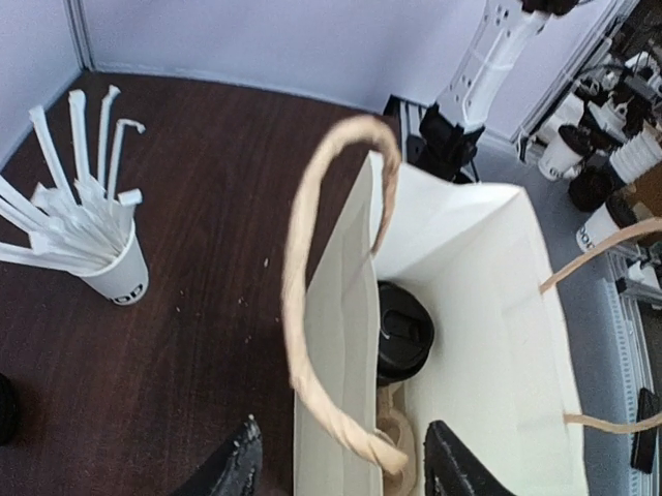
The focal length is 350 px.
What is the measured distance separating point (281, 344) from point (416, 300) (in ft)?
0.563

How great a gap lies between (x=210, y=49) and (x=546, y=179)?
77.3 cm

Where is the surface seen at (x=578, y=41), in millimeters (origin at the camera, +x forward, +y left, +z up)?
(478, -465, 423)

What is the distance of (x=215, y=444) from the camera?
316 millimetres

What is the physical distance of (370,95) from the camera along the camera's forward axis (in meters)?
0.676

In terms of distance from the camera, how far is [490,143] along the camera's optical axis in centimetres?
68.3

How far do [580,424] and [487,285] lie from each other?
116mm

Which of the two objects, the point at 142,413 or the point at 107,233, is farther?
the point at 142,413

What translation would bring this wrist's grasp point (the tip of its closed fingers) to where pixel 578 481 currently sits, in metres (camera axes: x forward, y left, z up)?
(0.033, -0.123, -0.063)

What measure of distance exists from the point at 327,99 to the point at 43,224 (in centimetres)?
63.5

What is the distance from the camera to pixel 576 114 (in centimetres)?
70.0

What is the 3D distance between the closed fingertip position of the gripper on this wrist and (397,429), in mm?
244

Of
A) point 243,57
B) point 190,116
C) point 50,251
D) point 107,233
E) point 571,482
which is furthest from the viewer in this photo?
point 243,57

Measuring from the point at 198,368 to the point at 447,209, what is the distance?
30.5 cm

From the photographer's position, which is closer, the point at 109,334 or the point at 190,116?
the point at 109,334

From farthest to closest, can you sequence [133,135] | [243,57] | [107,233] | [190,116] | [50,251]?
[243,57] > [190,116] > [133,135] > [107,233] > [50,251]

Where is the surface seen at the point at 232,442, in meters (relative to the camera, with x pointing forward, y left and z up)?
(0.074, 0.026, -0.045)

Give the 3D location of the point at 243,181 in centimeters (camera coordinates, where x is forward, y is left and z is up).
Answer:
(48.6, 14.1, 11.2)

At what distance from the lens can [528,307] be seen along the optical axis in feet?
0.624

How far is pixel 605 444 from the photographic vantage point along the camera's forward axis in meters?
0.400

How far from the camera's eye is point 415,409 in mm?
304

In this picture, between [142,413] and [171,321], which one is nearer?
[142,413]

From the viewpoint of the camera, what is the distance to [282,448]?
330 mm

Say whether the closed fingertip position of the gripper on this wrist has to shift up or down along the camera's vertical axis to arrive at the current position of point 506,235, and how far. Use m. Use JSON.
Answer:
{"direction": "up", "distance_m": 0.069}

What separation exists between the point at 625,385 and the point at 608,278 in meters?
0.229

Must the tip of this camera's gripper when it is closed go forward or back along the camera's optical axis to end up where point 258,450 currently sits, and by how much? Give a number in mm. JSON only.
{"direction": "back", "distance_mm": 19}

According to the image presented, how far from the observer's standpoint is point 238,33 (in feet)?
1.826
